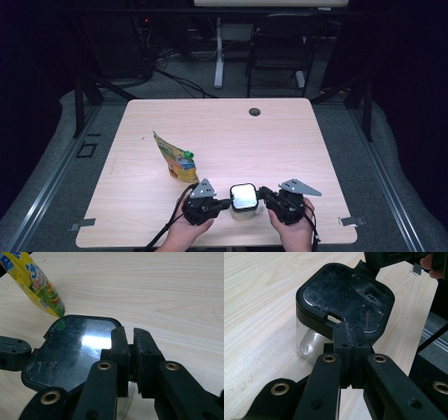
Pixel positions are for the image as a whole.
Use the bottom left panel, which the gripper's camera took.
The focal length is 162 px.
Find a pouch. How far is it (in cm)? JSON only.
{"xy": [33, 279], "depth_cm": 24.1}
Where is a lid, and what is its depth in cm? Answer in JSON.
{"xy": [70, 349], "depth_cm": 11.3}
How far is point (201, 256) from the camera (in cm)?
31.3
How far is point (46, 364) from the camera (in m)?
0.11
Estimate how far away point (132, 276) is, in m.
0.33
